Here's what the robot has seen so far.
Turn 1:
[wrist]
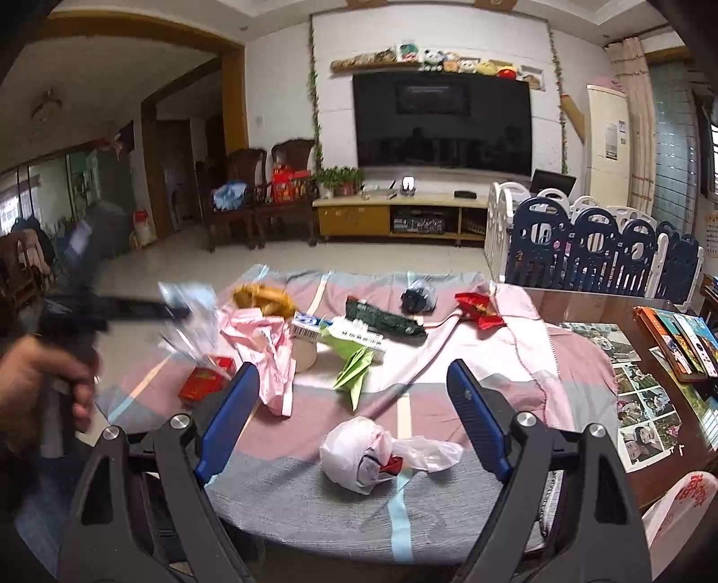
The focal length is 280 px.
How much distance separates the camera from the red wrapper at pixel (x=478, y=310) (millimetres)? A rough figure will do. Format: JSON {"result_mm": 422}
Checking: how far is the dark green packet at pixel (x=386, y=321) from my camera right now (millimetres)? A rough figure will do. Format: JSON {"result_mm": 434}
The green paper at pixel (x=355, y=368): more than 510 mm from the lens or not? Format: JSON {"result": false}
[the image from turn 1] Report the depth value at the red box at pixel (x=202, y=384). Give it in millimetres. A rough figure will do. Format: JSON {"result_mm": 322}
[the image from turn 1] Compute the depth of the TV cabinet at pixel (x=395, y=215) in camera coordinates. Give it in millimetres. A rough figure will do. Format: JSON {"result_mm": 2237}
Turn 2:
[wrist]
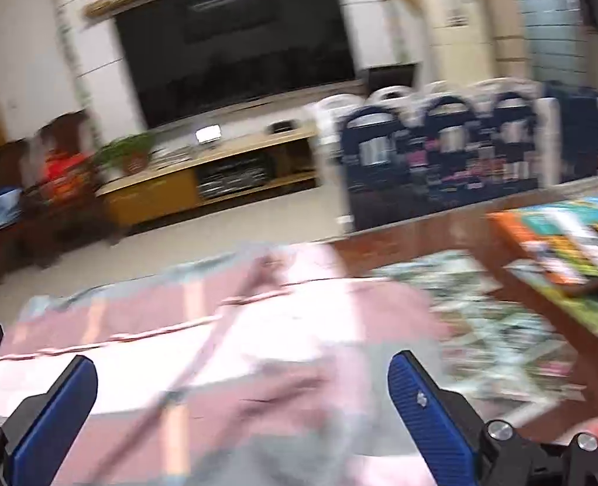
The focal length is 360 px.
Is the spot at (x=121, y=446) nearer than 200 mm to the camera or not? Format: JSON {"result": false}
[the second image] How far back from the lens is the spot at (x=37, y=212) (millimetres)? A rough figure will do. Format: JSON {"result_mm": 2082}
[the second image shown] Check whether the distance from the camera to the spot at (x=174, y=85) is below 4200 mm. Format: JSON {"result": true}
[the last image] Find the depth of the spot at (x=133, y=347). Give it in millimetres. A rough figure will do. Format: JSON {"result_mm": 484}
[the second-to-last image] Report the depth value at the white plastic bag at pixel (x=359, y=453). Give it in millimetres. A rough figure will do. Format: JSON {"result_mm": 201}
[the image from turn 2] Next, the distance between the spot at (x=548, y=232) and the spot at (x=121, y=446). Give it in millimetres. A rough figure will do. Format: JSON {"result_mm": 675}
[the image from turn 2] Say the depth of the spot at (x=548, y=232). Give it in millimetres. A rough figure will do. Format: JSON {"result_mm": 491}
